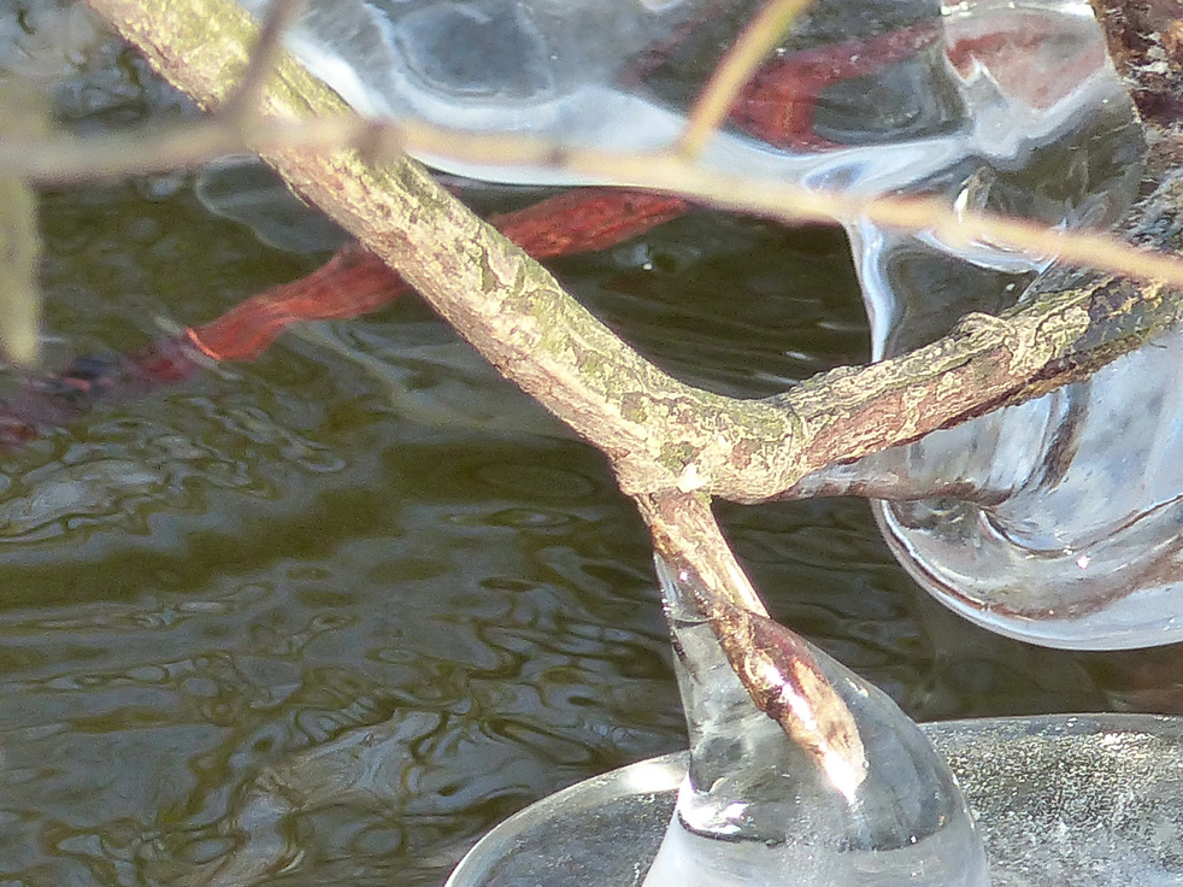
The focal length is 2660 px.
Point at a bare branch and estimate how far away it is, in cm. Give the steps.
Location: (753, 639)
Endpoints: (657, 493), (858, 785)
Apparent size = √((858 − 657)² + (785 − 493)²) = 354 px
Physical size ≈ 4.4 cm
Distance = focal length × physical size / apparent size = 2660 × 4.4 / 354 = 33.1 cm
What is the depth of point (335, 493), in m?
0.427
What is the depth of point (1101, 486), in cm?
40.2
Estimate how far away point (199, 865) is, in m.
0.378
